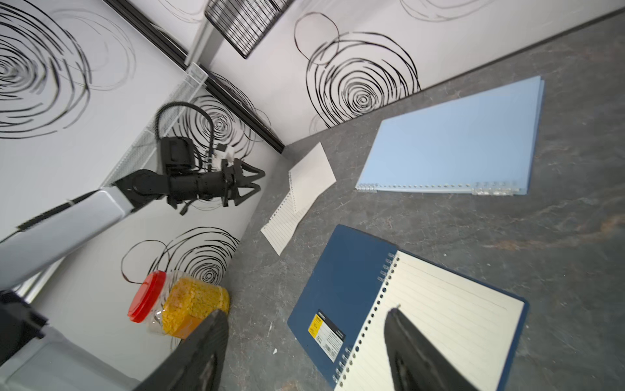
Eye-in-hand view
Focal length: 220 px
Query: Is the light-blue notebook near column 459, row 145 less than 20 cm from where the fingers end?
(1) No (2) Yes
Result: 1
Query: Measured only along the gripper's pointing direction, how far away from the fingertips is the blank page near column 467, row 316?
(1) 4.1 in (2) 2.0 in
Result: 1
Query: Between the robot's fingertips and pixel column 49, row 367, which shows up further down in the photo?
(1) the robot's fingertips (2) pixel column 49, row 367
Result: 2
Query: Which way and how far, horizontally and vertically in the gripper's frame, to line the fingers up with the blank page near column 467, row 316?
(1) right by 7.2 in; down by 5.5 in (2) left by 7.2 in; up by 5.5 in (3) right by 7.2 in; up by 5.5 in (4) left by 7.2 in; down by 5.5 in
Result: 1
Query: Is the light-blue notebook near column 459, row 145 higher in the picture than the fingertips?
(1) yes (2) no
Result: 1
